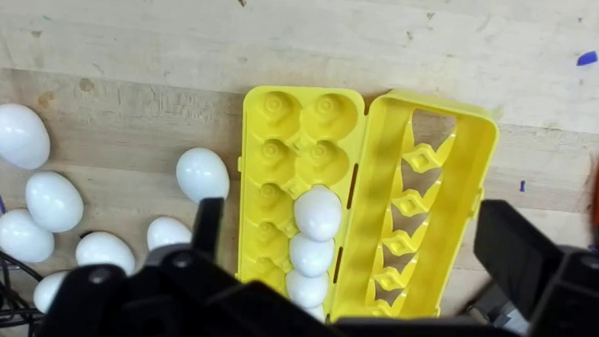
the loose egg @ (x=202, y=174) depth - 41 cm
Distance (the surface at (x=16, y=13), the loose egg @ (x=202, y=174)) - 20 cm
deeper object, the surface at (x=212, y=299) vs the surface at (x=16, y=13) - The surface at (x=16, y=13)
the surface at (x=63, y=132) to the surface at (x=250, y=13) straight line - 20 cm
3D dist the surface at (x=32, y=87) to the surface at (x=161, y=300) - 36 cm
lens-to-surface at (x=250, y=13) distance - 38 cm
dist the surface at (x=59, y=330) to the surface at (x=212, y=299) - 3 cm
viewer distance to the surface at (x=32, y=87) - 39 cm
